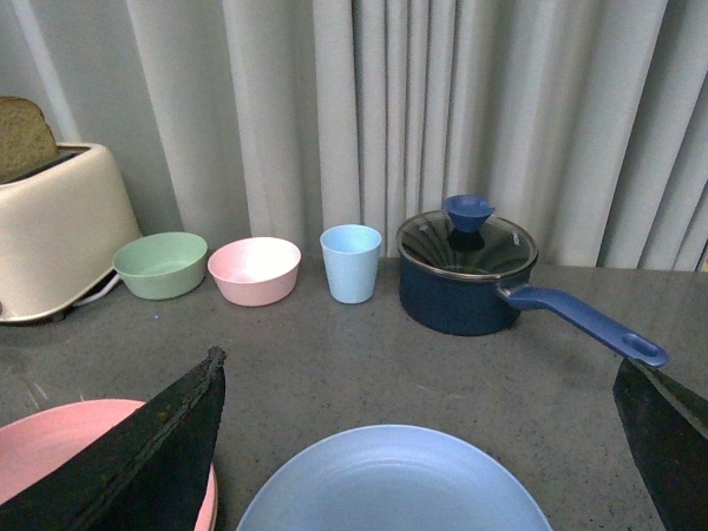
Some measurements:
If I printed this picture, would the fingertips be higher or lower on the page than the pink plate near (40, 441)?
Higher.

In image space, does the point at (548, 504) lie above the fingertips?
No.

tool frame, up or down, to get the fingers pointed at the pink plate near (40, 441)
Down.

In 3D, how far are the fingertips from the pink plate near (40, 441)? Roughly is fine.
About 17 inches.

